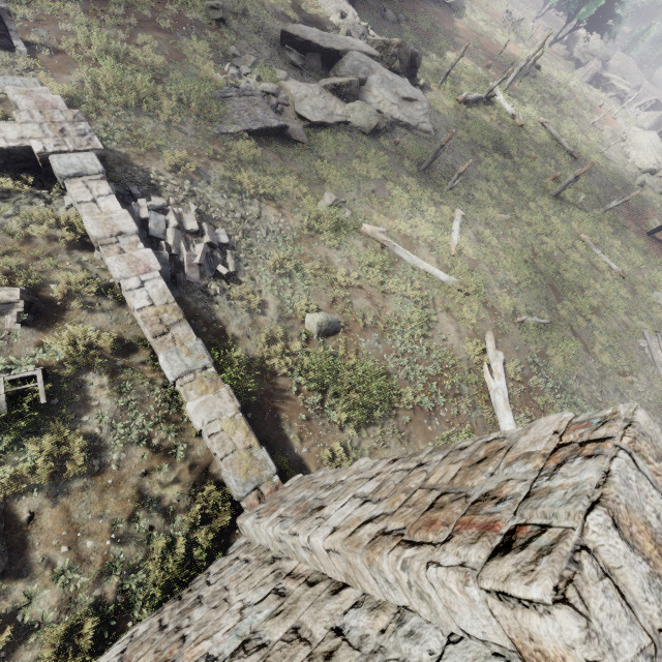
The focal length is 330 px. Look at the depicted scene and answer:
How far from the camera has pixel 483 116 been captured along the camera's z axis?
1057 inches

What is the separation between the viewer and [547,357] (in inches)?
509

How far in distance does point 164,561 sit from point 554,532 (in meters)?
6.29

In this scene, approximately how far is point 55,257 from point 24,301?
132 cm

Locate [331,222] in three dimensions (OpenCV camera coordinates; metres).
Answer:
(0.02, -3.83, 11.73)

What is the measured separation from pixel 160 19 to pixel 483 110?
2502 centimetres

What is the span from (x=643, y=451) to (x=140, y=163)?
11627mm

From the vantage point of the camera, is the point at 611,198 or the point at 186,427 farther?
the point at 611,198

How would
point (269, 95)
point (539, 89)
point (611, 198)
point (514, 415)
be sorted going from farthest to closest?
point (539, 89) > point (611, 198) > point (269, 95) > point (514, 415)

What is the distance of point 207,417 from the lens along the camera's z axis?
6.41m

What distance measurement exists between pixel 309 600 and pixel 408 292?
10072mm

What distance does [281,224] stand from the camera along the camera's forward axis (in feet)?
37.0

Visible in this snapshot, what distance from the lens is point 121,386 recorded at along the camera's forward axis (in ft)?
20.9

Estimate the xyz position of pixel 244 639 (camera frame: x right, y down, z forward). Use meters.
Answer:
(-0.71, 2.54, 2.72)

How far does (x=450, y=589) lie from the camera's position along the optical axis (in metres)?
1.47

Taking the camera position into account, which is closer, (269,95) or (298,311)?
(298,311)

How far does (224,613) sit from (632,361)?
2109 cm

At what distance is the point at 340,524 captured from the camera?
276 cm

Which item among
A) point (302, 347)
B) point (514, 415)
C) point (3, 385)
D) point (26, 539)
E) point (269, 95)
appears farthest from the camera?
point (269, 95)

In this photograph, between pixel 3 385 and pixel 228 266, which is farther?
pixel 228 266

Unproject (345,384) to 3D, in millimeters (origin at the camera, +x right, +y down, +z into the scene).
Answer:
(390, 1386, 8609)

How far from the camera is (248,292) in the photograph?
912 centimetres

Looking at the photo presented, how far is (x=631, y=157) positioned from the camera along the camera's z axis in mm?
38094
